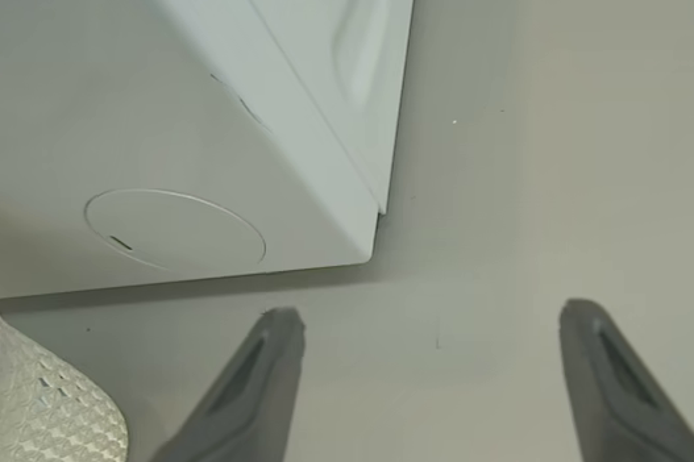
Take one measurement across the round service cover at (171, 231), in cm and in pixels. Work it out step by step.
True span ~ 11.3 cm
Opposite edges: (82, 212), (264, 252)
Apparent span = sqrt((264 - 82)**2 + (252 - 212)**2) = 186 px
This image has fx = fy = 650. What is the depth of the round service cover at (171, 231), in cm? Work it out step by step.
Distance = focal length * true span / apparent span = 650 * 11.3 / 186 = 39.5 cm
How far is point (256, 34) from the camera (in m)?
0.322
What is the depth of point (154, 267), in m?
0.456
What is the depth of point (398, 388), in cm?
40.9
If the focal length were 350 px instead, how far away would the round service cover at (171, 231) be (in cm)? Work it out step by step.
Distance = focal length * true span / apparent span = 350 * 11.3 / 186 = 21.3 cm
